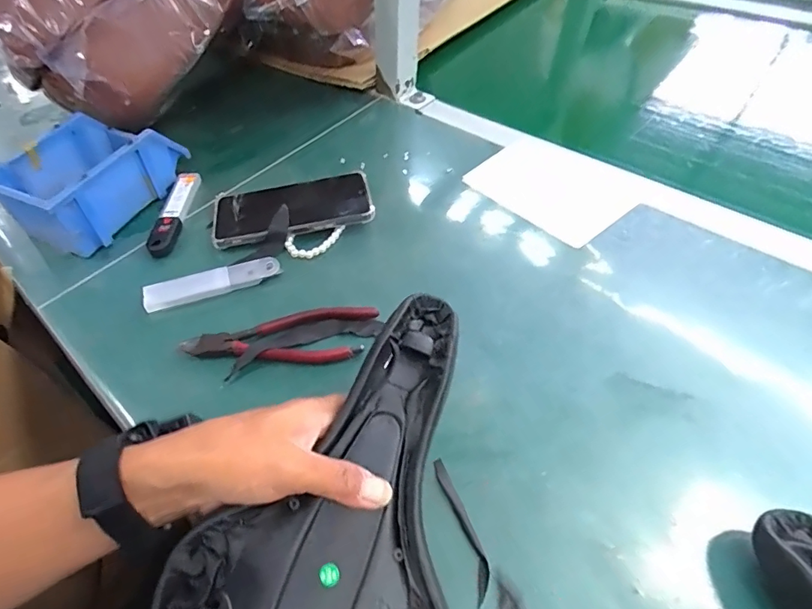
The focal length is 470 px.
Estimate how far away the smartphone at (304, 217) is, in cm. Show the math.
Edge pixels: (212, 224), (370, 195)
Physical span parallel to the image plane ≈ 17.3 cm
Span in pixels = √((370 - 212)² + (224 - 195)²) = 161 px
Distance from the camera = focal length × physical span / span in pixels = 470 × 17.3 / 161 = 50.5 cm
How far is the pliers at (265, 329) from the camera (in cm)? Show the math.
Edge pixels: (181, 348), (352, 348)
Physical span parallel to the image plane ≈ 14.7 cm
Span in pixels = 352 - 181 = 171 px
Distance from the camera = focal length × physical span / span in pixels = 470 × 14.7 / 171 = 40.4 cm
